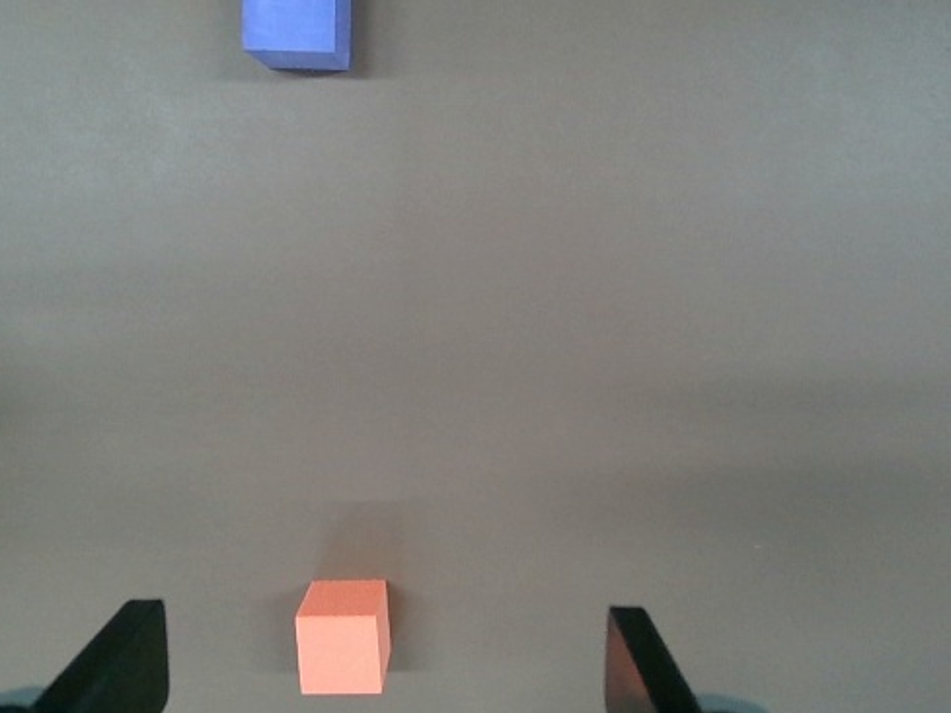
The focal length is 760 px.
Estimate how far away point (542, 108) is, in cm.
52.9
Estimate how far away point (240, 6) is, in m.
0.52
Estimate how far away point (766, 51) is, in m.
0.52
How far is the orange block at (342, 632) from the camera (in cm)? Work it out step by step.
Real span ~ 8.3 cm
Opposite edges: (342, 579), (342, 694)
Span in pixels = 694 - 579 = 115 px
Distance from the camera = focal length * real span / span in pixels = 760 * 8.3 / 115 = 54.9 cm
